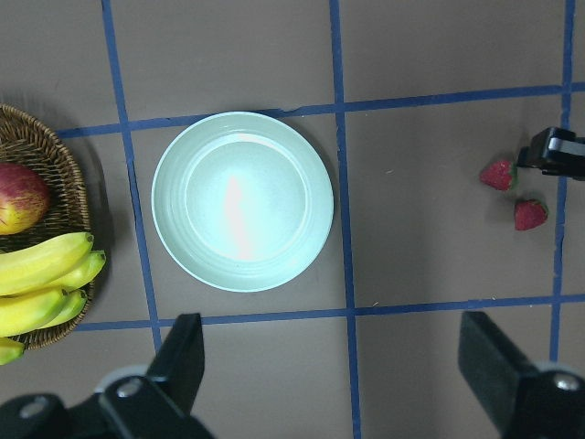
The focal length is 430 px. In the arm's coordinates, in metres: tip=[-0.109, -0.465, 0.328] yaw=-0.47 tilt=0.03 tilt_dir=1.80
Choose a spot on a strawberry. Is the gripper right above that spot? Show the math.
Strawberry: pixel (531, 212)
Spot straight below the gripper: (322, 202)
Offset right in the picture ≈ 0.219 m
Offset up in the picture ≈ -0.012 m
Picture right, in the arm's axes = (cos(yaw), sin(yaw)) = (cos(-0.47), sin(-0.47)) = (0.892, -0.453)
Picture up, in the arm's axes = (-sin(yaw), cos(yaw)) = (0.453, 0.892)
Move = offset right · picture right + offset up · picture up = 0.219 · (0.892, -0.453) + (-0.012) · (0.453, 0.892) = (0.190, -0.110) m
Goal = tip + move = (-0.109, -0.465) + (0.190, -0.110) = (0.081, -0.575) m
Distance to move = √(0.190² + (-0.110)²) = 0.220 m
Lined up (within 0.02 m)? 0.220 ≥ 0.02, so no
